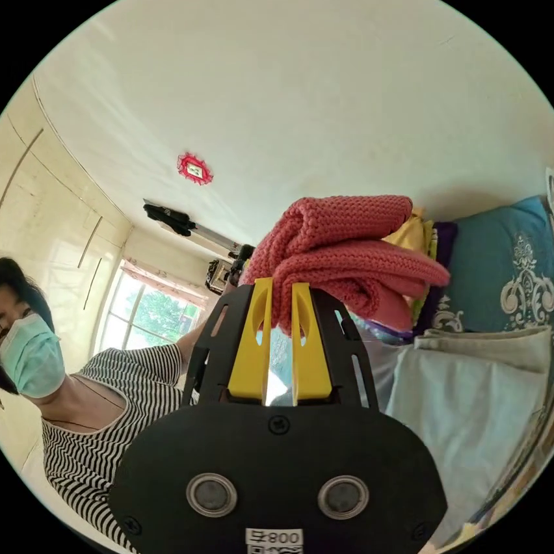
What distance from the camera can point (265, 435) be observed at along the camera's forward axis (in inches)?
1.55

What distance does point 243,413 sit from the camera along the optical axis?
0.045m

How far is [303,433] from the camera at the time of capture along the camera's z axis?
4.0 centimetres

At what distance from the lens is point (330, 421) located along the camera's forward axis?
4.3 cm

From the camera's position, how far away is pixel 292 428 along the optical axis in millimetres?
41

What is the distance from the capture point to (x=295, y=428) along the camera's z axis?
0.041 meters
